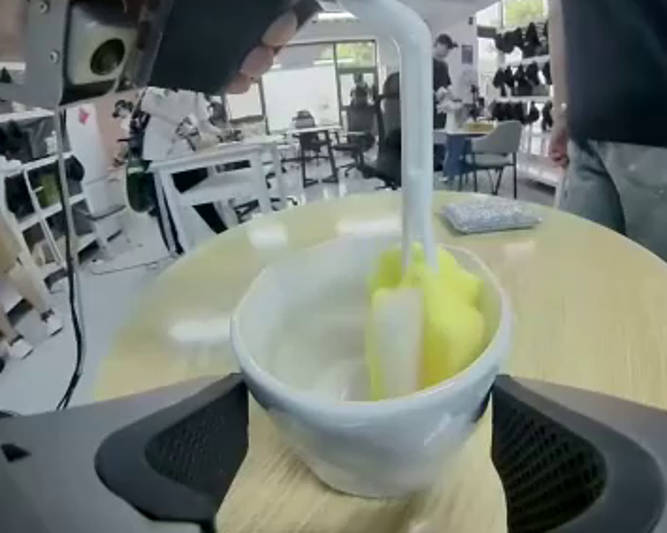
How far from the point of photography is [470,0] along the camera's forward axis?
117.97 inches

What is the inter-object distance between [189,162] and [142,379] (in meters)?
1.40

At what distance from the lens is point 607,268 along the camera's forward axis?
0.697 feet

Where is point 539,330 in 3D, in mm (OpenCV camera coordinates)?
(151, 51, 178)

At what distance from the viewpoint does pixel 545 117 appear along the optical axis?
2.17 metres

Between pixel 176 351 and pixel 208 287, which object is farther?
pixel 208 287

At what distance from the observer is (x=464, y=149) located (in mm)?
2300

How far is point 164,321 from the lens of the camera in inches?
10.16

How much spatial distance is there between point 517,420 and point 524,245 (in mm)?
274

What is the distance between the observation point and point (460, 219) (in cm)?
32.6

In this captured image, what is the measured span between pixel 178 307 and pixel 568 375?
0.33m

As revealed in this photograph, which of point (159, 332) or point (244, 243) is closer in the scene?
point (159, 332)

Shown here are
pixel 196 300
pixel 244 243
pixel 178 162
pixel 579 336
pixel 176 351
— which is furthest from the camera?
pixel 178 162

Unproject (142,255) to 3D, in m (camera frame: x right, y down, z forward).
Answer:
(-1.703, -0.071, 2.357)

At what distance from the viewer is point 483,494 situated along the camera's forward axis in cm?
10.5

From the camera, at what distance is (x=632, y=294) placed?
0.572 ft

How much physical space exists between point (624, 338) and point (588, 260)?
11.9 cm
